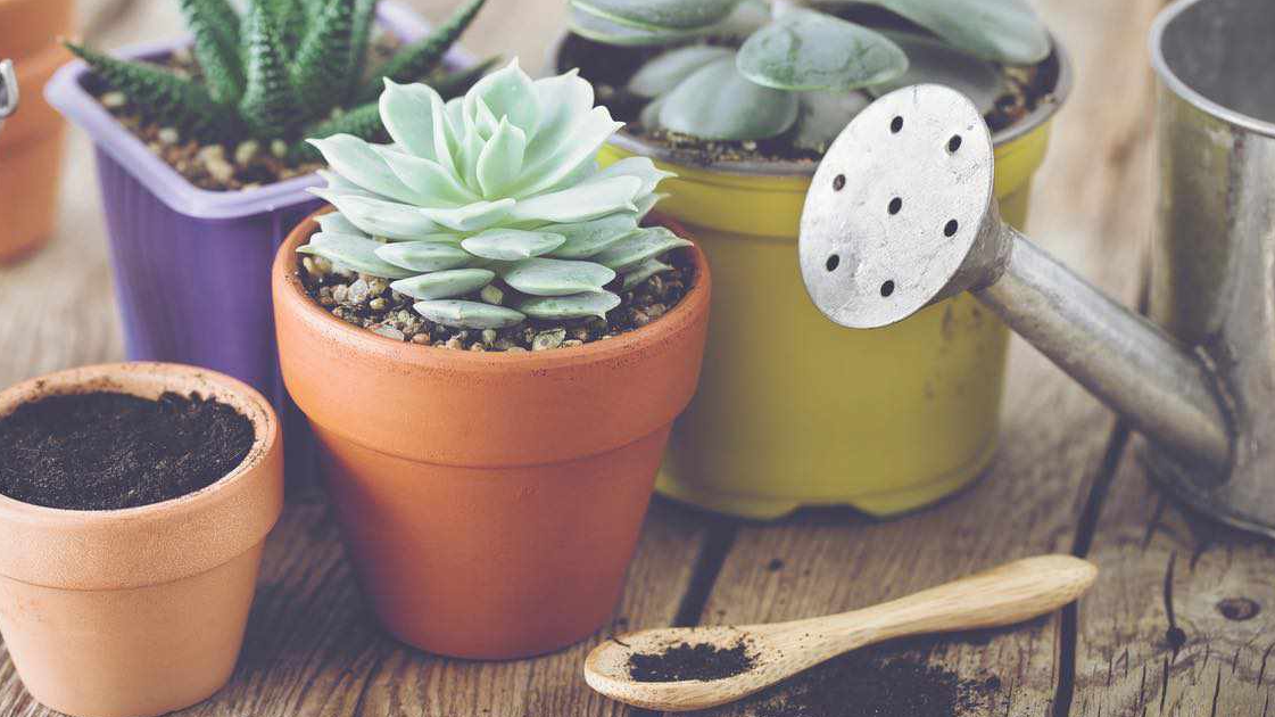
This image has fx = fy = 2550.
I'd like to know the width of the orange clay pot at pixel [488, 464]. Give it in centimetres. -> approximately 10 centimetres
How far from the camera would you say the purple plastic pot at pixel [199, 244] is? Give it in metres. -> approximately 0.59 metres
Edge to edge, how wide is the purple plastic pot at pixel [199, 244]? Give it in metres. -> approximately 0.10 metres
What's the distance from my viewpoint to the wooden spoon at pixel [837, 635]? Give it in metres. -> approximately 0.55 metres
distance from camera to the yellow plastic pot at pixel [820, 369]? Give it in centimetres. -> approximately 58 centimetres
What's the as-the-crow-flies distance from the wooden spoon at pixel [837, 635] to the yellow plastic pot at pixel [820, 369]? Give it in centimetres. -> approximately 6 centimetres
